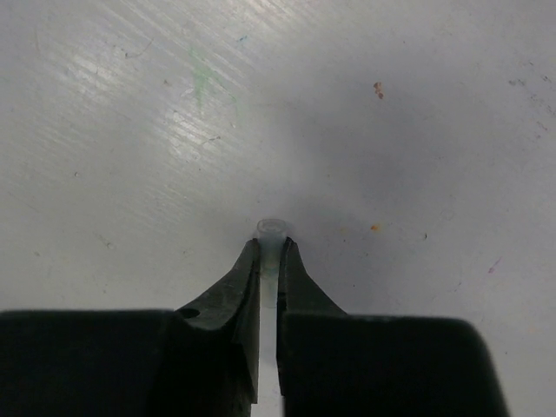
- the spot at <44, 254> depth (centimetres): 15.7
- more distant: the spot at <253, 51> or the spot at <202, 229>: spot at <202, 229>
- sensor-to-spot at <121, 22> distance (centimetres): 11.7
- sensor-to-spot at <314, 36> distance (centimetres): 11.7
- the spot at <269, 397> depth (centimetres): 7.0
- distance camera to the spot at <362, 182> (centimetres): 13.7
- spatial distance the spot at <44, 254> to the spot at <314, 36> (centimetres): 15.2
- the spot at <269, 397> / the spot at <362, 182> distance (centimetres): 9.0
